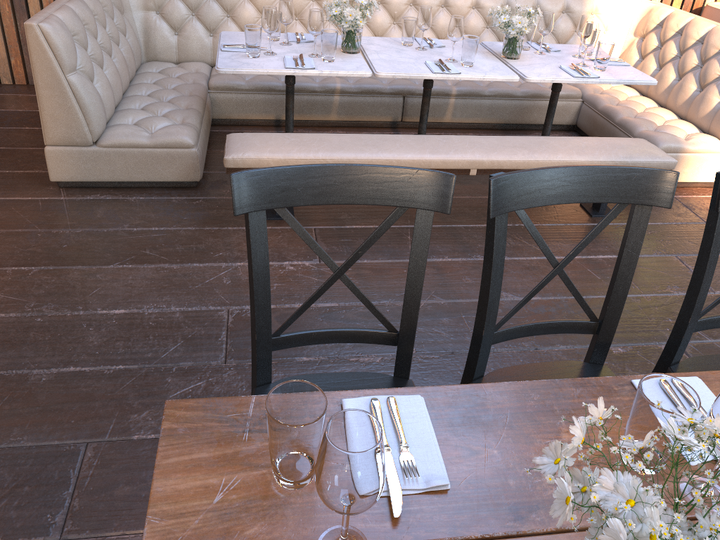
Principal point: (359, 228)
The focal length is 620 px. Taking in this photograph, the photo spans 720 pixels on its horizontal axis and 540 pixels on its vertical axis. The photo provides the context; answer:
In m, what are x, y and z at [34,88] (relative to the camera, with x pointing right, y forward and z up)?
(-2.40, 4.59, 1.03)

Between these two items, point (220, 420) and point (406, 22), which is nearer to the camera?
point (220, 420)

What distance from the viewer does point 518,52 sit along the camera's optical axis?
3629mm

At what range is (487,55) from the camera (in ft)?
12.1

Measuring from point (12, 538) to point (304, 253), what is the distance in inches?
63.0

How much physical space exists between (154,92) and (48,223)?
1.17 meters

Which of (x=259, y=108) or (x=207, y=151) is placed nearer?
(x=207, y=151)

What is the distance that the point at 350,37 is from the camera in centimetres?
344

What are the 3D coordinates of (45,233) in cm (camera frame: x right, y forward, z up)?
(-147, 290, -3)

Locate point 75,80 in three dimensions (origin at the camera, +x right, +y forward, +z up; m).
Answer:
(-1.38, 3.02, 0.72)

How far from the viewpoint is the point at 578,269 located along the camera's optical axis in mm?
2962

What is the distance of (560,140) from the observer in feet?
10.9

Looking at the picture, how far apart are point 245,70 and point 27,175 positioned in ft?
4.50

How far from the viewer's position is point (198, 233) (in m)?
3.00

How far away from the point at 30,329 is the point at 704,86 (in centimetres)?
407

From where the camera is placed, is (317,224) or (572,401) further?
(317,224)

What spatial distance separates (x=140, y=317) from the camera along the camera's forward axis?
7.96ft

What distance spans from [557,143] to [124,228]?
223 centimetres

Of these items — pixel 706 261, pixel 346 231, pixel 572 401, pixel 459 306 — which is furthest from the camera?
pixel 346 231

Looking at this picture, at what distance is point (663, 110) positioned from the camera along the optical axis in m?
4.19

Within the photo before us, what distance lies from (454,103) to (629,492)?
3.86 meters

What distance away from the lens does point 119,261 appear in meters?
2.75

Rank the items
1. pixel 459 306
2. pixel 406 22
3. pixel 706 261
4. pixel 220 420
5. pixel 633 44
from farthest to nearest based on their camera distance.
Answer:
pixel 633 44 > pixel 406 22 > pixel 459 306 > pixel 706 261 > pixel 220 420
